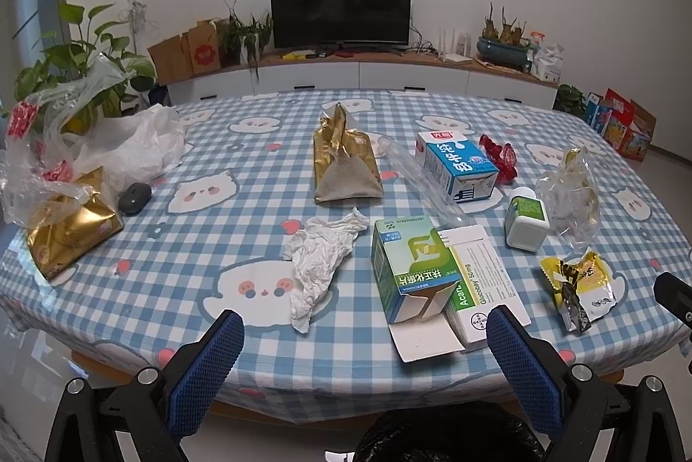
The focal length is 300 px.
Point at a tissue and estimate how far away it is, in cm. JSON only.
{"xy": [316, 250], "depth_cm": 25.2}
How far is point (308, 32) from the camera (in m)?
1.330
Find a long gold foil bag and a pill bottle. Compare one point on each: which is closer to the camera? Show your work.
Long gold foil bag: pixel (343, 159), depth ≈ 29.7 cm
Pill bottle: pixel (526, 223), depth ≈ 26.9 cm
Compare the depths: 26.9 < 29.7
Answer: pill bottle
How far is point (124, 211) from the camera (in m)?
0.320
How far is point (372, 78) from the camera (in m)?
1.391
